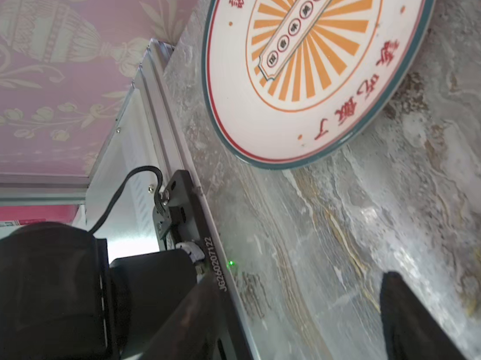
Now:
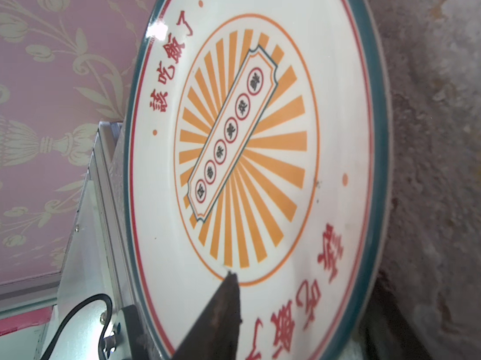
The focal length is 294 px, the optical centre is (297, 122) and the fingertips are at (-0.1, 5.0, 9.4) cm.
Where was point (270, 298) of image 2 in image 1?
[334, 104]
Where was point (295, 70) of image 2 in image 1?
out of view
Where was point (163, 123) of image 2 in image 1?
[238, 17]
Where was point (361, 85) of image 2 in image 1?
out of view
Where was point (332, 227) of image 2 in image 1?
[389, 41]
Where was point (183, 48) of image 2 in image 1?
out of view
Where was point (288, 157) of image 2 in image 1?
[355, 16]
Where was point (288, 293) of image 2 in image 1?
[350, 94]
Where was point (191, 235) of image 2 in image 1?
[260, 92]
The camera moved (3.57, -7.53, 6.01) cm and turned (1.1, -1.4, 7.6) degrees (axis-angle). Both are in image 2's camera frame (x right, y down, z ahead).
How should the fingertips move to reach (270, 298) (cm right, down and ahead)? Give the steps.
Match in image 1: (334, 104)
Lens distortion: small
With the camera's turn undone = (334, 104) rotated by (-1.1, 1.4, -7.6) degrees = (339, 104)
Parallax in y = 104 − 298 = -194 px
Pixels from centre = 104 − 122 = -18 px
Depth = (focal length × move down − pixels from centre × move ahead) ÷ parallax = (294 × (-7.53) − (-18) × 6.01) ÷ (-194) = (-2213.82 − (-108.18)) ÷ (-194) = -2105.64 ÷ (-194) = 10.9 cm
Right of the camera ≈ -1.0 cm
Down from the camera ≈ 6.2 cm
From the fingertips = (right, down, depth) − fingertips = (-1.0, 6.2, 10.9) − (-0.1, 5.0, 9.4) = (-0.9, 1.2, 1.5) cm
Between the fingers? maybe
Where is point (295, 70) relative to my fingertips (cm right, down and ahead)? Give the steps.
Match in image 1: out of view, so can't triangulate
Depth by eye ≈ 12.0 cm
Right of the camera = (x − centre x) × depth ÷ focal length = (295 − 297) × 12.0 ÷ 294 = -0.1 cm
Down from the camera = (y − centre y) × depth ÷ focal length = (70 − 122) × 12.0 ÷ 294 = -2.1 cm
From the fingertips = (right, down, depth) − fingertips = (-0.1, -2.1, 12.0) − (-0.1, 5.0, 9.4) = (0.0, -7.1, 2.6) cm
Between the fingers? no
